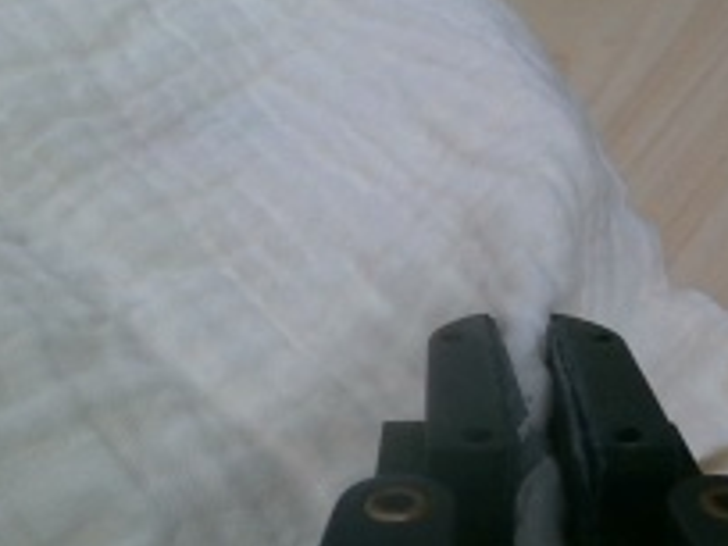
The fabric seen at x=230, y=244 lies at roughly 12.5 cm from the camera.
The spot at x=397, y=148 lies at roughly 13.9 cm from the camera.
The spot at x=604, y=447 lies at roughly 7.5 cm from the camera.
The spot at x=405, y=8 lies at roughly 16.7 cm from the camera.
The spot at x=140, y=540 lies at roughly 9.2 cm from the camera.
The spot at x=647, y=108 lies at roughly 17.2 cm from the camera.
